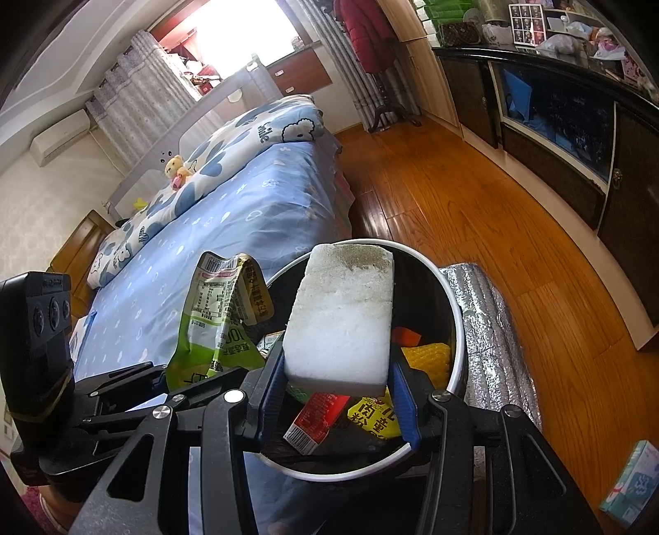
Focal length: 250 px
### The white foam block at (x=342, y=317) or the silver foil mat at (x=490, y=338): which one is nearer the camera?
white foam block

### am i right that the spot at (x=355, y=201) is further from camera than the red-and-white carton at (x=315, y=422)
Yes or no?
yes

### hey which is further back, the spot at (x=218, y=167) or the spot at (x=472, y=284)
spot at (x=218, y=167)

